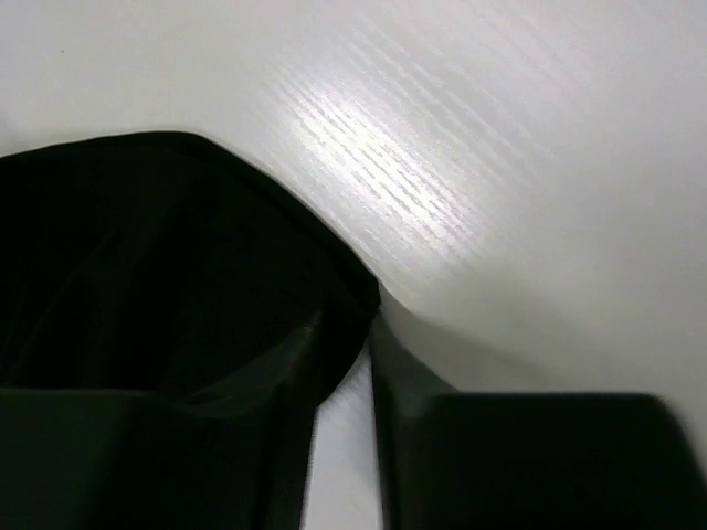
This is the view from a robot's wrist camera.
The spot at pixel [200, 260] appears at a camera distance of 169 millimeters.
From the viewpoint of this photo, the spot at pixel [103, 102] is 193 millimeters away.
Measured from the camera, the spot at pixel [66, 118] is 202 millimeters away.
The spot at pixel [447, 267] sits 143 millimeters from the camera.
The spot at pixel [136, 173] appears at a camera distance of 176 millimeters.
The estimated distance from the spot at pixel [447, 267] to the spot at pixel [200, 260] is 95 millimeters.
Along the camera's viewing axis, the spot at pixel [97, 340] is 188 millimeters out.
